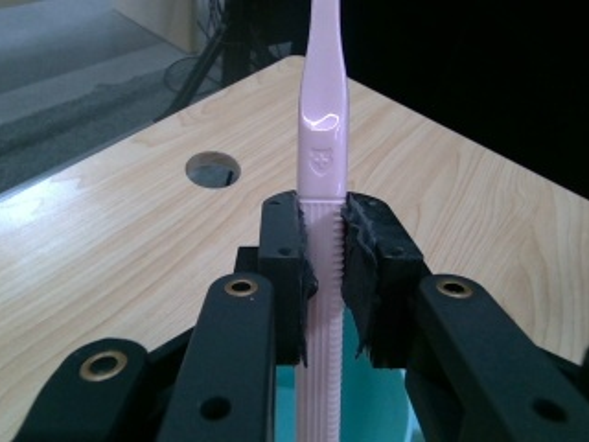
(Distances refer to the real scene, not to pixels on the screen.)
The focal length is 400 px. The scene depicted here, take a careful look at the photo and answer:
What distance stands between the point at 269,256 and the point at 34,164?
1.29 meters

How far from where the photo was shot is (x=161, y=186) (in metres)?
0.34

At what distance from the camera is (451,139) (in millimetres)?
478

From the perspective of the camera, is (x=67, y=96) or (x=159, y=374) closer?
(x=159, y=374)

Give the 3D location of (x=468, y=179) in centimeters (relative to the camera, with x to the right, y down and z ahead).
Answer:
(18.5, -4.4, 43.0)

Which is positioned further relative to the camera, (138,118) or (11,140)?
(138,118)

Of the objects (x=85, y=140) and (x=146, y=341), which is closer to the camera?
(x=146, y=341)

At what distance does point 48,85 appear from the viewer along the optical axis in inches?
54.02

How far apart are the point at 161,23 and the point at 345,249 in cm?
189.0

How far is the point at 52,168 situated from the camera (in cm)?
112.2

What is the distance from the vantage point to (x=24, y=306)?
0.25 meters

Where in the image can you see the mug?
(380, 406)

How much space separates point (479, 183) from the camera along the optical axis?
430 millimetres

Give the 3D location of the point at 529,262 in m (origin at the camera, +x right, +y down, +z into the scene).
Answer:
(0.210, 0.037, 0.363)

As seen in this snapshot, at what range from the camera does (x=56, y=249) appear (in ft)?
0.91

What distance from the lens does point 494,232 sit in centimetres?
38.0

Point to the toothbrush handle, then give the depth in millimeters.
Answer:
(324, 146), 87 millimeters

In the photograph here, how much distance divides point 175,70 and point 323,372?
1.69 meters

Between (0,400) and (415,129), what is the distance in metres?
0.45
